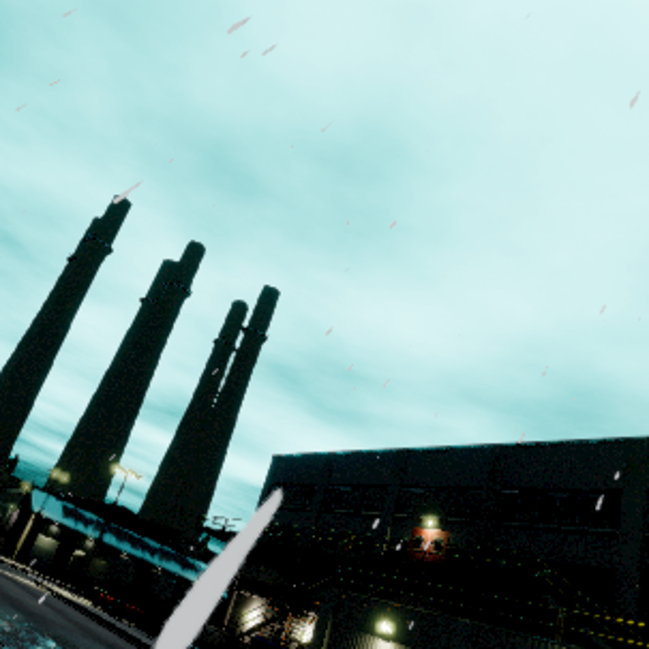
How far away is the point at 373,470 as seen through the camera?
48.2 metres

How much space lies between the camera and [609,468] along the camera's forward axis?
112 feet

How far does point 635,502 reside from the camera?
32290 millimetres

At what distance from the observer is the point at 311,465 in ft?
179

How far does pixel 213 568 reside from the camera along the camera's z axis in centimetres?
42

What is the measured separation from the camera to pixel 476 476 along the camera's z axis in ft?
133

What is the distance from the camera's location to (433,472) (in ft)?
143

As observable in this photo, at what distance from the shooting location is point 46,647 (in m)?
21.3
